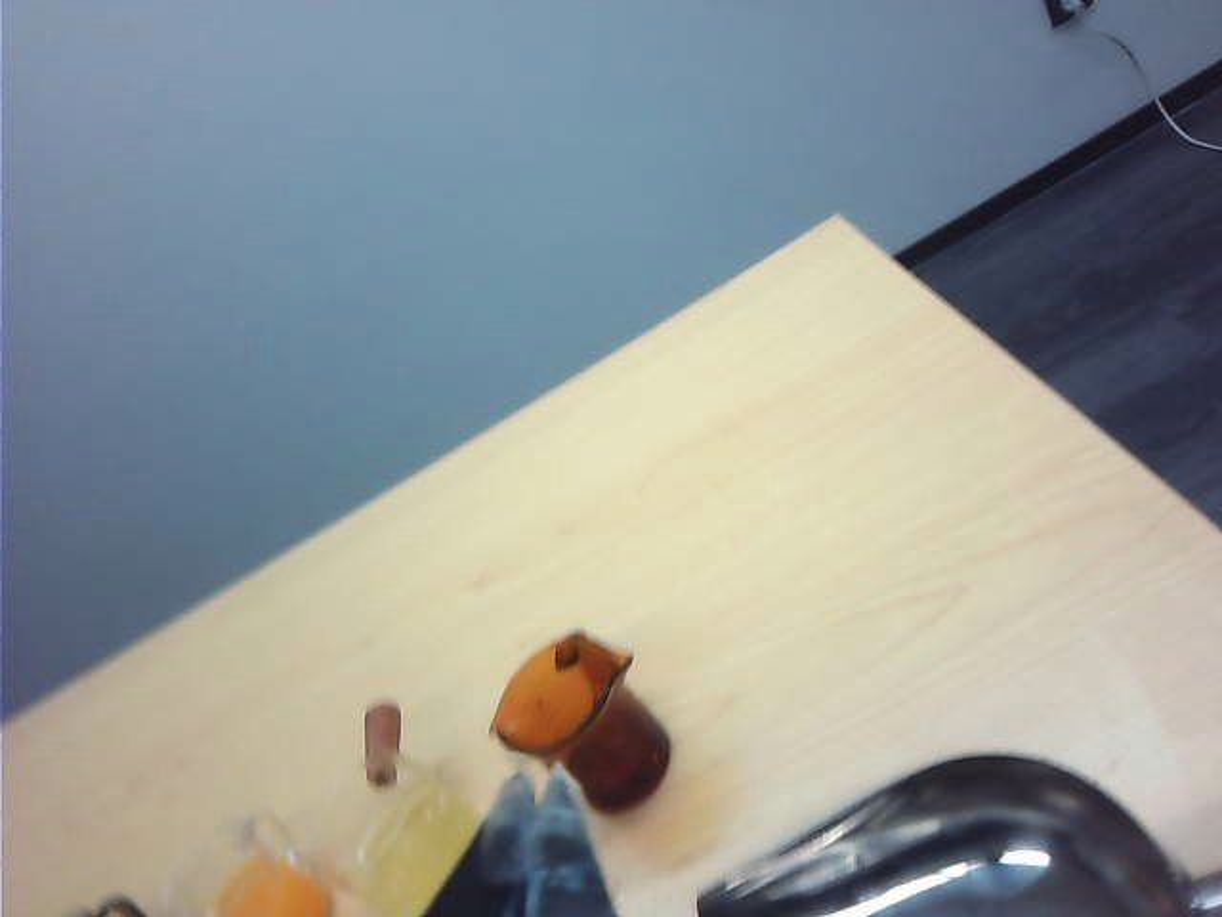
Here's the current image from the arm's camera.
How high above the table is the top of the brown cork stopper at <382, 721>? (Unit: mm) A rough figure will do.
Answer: 45 millimetres
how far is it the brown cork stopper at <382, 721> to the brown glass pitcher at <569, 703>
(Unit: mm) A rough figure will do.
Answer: 112 millimetres
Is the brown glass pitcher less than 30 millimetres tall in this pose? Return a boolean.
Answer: false
